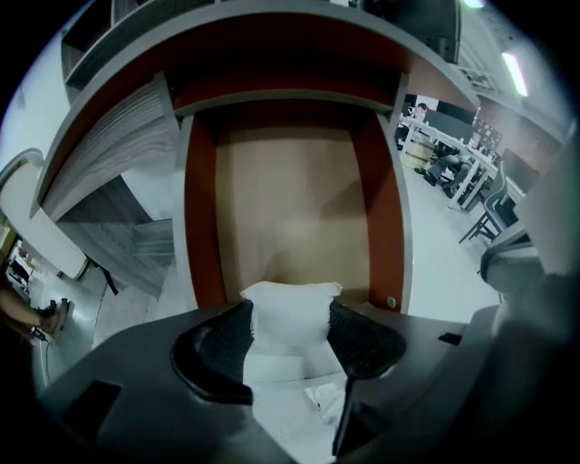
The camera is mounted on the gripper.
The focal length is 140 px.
please estimate depth for the open wooden desk drawer located at (x=294, y=199) Approx. 149 mm
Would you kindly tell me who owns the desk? I can't tell from the photo.
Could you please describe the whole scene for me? A gripper holds a soft-looking white item in front of an open drawer with a light brown base and reddish-brown sides. The drawer is part of a grey desk in a bright room. Chairs, tables and people can be seen in the background.
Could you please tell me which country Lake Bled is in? Lake Bled is in Slovenia.
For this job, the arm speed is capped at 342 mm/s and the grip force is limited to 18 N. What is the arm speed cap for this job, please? 342 mm/s
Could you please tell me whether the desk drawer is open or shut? The desk drawer is open.
